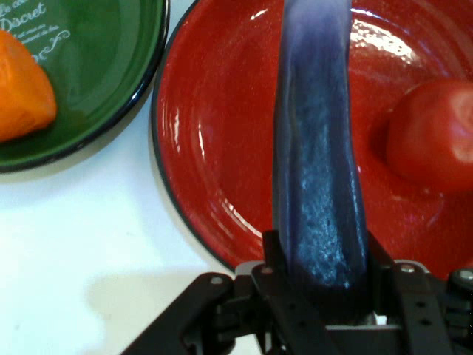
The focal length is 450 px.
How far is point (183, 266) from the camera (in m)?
0.301
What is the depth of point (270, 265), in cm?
14.1
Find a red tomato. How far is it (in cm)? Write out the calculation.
Location: (436, 140)
Endpoints: (429, 81), (429, 186)
Apparent size = 186 - 81 = 105 px
Physical size ≈ 6.3 cm
Depth = focal length * physical size / apparent size = 450 * 6.3 / 105 = 27.0 cm
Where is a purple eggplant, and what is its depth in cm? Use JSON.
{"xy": [318, 163], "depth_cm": 15.9}
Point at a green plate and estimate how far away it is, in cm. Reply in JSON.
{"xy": [95, 80], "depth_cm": 30.9}
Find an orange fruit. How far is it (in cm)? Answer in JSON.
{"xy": [23, 89], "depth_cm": 26.9}
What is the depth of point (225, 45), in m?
0.310
